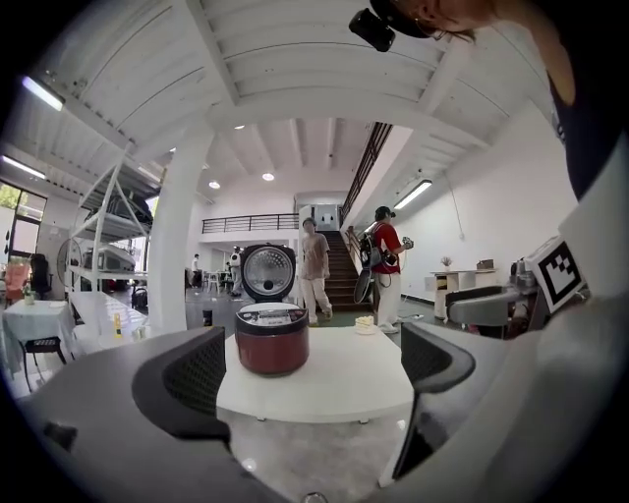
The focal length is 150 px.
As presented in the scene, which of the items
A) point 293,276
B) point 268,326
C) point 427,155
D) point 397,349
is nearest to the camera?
point 268,326

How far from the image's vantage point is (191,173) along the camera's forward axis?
42.57 inches

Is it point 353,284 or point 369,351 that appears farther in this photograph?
point 353,284

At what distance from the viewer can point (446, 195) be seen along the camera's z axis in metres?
2.205

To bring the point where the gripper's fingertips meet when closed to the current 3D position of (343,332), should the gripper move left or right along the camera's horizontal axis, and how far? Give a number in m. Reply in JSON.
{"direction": "right", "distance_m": 0.148}

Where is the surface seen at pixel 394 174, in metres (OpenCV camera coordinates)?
(1.340, -1.320, 2.188)

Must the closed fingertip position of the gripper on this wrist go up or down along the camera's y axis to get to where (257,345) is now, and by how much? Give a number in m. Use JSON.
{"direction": "down", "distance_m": 0.202}

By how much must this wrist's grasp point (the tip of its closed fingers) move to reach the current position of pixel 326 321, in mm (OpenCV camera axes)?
(173, 1129, 2234)

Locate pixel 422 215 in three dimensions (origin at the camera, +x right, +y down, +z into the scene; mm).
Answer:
(2508, -851, 3019)

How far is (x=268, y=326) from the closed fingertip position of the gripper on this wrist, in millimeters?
313

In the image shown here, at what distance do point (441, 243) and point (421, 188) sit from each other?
1167 millimetres

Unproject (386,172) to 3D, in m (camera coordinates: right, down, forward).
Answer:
(1.179, -1.323, 2.164)

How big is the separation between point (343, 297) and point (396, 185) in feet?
8.918

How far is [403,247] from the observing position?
1.664m

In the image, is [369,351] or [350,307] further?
[350,307]

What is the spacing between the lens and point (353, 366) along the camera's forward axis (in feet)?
1.436

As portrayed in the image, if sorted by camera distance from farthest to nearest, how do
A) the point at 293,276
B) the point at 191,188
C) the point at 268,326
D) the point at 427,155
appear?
the point at 427,155 > the point at 191,188 > the point at 293,276 > the point at 268,326

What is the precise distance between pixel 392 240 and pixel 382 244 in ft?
0.428

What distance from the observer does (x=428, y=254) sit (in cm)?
286.8

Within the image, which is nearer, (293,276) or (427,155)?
(293,276)

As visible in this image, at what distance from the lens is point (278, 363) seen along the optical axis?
14.03 inches

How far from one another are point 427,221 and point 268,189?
6.754 meters

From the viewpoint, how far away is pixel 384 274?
1705 millimetres

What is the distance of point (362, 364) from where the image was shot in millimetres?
445

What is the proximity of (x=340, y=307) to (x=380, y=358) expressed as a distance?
8.430ft

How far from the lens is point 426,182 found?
2.092 metres

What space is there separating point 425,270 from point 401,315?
4.527 ft
